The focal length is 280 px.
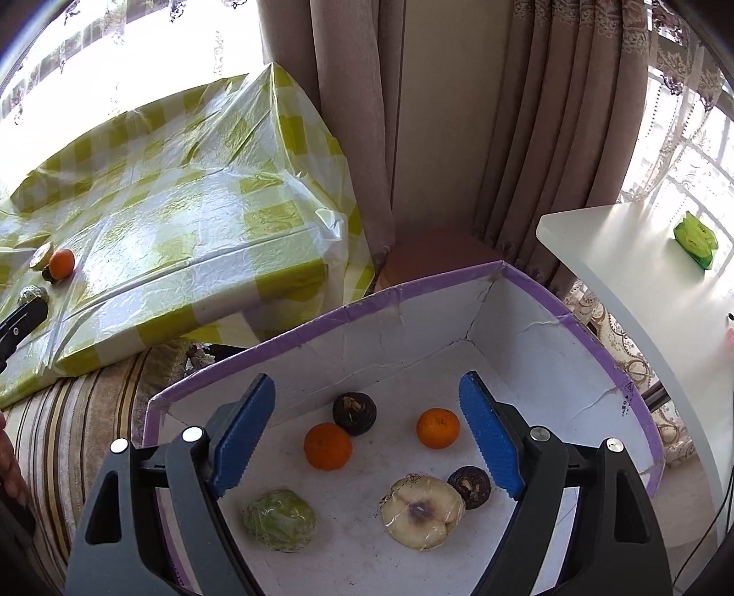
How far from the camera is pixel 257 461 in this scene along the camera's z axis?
215 mm

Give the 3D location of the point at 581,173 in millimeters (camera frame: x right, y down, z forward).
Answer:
(441, -271, 417)

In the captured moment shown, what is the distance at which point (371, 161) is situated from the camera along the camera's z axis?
0.440 meters

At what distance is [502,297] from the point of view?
241mm

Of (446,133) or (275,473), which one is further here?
(446,133)

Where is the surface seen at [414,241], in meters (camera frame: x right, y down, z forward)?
(0.107, -0.151, 0.662)

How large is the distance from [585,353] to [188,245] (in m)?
0.379

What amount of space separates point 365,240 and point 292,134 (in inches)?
11.10

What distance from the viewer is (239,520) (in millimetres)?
172

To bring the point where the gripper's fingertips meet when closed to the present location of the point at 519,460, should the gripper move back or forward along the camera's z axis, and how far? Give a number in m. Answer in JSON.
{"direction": "back", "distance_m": 0.068}

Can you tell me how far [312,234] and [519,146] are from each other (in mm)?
602

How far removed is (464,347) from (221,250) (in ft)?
0.887

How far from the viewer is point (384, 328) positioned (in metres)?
0.221

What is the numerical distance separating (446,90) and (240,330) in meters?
0.622

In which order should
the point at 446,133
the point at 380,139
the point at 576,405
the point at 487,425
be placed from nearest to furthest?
1. the point at 487,425
2. the point at 576,405
3. the point at 380,139
4. the point at 446,133

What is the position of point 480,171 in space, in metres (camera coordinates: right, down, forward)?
(0.313, -0.372, 0.689)

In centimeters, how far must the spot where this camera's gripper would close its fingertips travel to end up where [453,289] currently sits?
12.4

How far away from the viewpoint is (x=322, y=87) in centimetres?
32.2

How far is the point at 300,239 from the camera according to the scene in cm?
24.5

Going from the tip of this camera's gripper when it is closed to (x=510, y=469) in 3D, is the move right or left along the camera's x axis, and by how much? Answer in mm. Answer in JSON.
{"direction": "right", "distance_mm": 39}

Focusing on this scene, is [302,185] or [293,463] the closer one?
[293,463]

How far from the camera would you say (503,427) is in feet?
0.245

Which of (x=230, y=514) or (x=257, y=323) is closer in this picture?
(x=230, y=514)

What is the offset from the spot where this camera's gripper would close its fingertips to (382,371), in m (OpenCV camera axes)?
(0.012, 0.028, 0.140)

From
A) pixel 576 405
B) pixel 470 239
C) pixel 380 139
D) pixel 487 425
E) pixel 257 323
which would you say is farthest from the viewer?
pixel 470 239

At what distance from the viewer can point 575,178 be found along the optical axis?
43.4 cm

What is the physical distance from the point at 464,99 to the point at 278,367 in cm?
67.7
